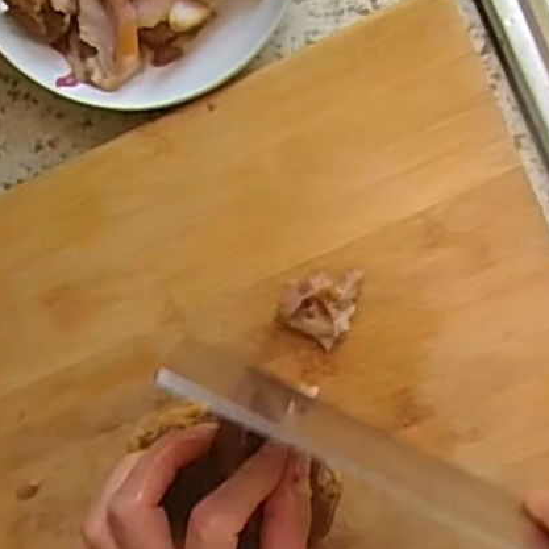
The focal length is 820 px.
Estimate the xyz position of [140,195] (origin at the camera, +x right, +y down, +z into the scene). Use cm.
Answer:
(-6.4, -3.7, 39.8)

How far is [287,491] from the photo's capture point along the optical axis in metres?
0.340

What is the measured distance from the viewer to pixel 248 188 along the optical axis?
15.28 inches

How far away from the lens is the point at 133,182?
399mm

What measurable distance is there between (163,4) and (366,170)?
120 mm

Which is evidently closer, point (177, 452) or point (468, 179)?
point (177, 452)

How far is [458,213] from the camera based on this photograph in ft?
1.252

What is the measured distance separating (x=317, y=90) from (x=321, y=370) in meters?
0.132

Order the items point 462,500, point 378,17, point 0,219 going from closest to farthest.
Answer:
point 462,500 < point 378,17 < point 0,219

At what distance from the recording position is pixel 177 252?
1.302 ft

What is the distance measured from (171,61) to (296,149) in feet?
0.260

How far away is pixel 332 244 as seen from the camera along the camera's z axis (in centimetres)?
39.0

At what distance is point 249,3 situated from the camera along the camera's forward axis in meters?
0.398

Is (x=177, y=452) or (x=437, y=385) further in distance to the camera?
(x=437, y=385)

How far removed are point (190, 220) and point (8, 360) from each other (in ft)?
0.389

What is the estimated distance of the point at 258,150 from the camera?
0.386m

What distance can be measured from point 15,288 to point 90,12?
0.452 feet

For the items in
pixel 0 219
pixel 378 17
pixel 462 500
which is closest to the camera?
pixel 462 500

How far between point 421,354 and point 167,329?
0.407ft

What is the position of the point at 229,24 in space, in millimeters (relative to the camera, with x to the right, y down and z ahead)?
(-21, -119, 399)

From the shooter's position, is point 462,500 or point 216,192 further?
point 216,192

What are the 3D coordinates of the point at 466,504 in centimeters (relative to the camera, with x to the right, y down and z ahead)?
(7.9, 9.5, 33.2)

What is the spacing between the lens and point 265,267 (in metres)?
0.394
